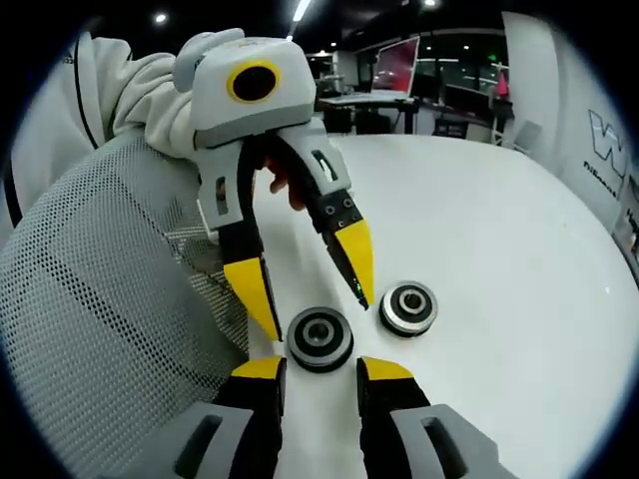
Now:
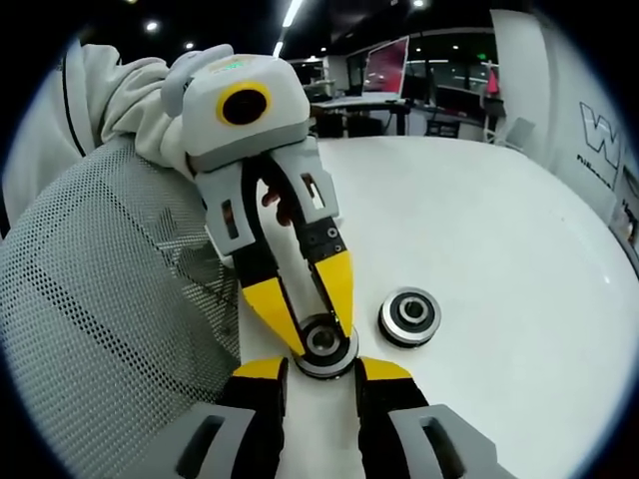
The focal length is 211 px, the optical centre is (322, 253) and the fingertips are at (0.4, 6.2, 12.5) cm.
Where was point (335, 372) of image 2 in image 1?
[332, 362]
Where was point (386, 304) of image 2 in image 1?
[388, 295]
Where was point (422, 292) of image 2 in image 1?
[421, 286]
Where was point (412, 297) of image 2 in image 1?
[411, 290]
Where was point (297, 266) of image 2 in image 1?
[299, 260]
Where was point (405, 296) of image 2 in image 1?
[405, 289]
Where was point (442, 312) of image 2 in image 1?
[439, 305]
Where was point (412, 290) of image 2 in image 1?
[412, 284]
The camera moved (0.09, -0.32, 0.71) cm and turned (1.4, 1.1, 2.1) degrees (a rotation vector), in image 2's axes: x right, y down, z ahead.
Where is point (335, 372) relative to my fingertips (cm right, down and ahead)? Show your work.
Match in image 1: (332, 362)
Lens distortion: too large to triangulate
Depth ≈ 10.7 cm
Right of the camera ≈ 0.8 cm
Down from the camera ≈ 6.8 cm
Offset = (right, down, depth) − fingertips = (0.8, 6.8, 10.7) − (0.4, 6.2, 12.5) = (0.4, 0.6, -1.8) cm
If I closed now, would that point be between the fingertips? yes
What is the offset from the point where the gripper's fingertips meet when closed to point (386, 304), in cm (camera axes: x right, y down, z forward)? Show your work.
Match in image 1: (388, 295)
Lens distortion: small
With the camera's turn undone = (388, 295) rotated by (-1.4, -1.1, -2.1) degrees = (385, 298)
Shift in y = 298 − 304 = -6 px, too small to triangulate
Depth ≈ 13.3 cm
Right of the camera ≈ 4.3 cm
Down from the camera ≈ 3.4 cm
Offset = (right, down, depth) − fingertips = (4.3, 3.4, 13.3) − (0.4, 6.2, 12.5) = (3.9, -2.8, 0.8) cm
If I closed now, would that point be between the fingertips? no
